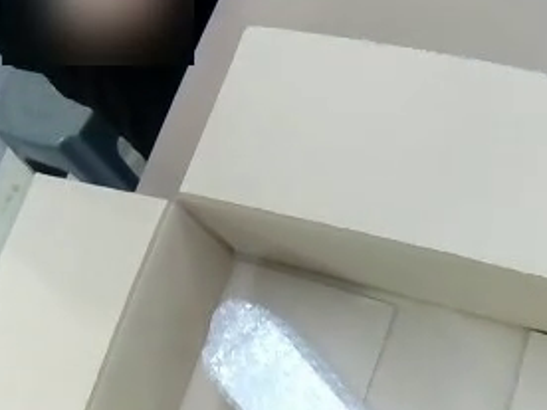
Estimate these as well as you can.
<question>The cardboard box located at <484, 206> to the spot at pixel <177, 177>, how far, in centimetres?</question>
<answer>27.4cm</answer>
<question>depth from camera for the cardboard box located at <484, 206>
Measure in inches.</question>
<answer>14.7in</answer>
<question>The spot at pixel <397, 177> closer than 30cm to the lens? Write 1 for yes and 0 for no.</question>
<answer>0</answer>
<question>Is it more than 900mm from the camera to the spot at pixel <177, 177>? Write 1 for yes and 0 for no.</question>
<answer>0</answer>
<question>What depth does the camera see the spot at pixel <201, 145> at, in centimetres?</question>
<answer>44.2cm</answer>
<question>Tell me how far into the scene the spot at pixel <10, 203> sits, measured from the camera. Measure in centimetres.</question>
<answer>182.2cm</answer>
